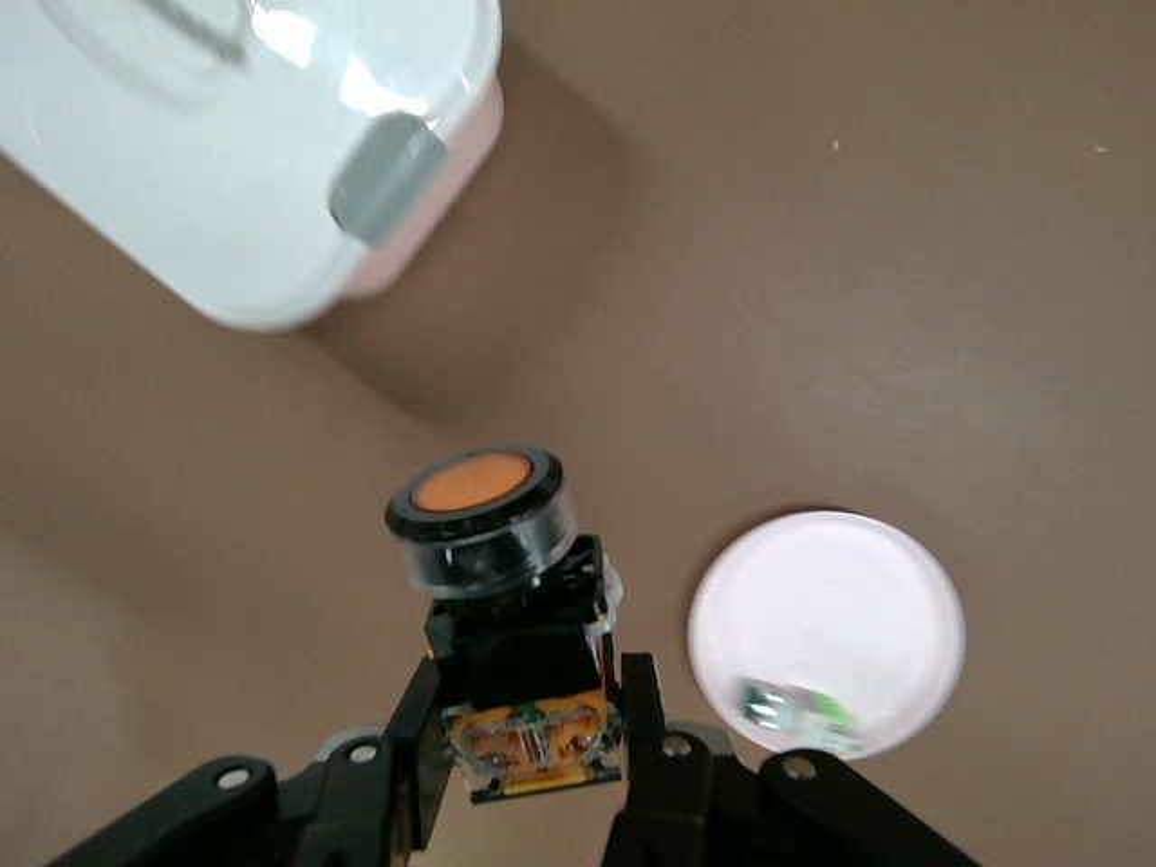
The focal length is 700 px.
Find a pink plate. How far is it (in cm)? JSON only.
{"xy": [824, 625], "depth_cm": 50.5}
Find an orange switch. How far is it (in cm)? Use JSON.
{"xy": [484, 524], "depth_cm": 12.3}
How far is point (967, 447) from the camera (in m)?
0.482
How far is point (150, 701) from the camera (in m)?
0.576
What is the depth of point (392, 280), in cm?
51.1
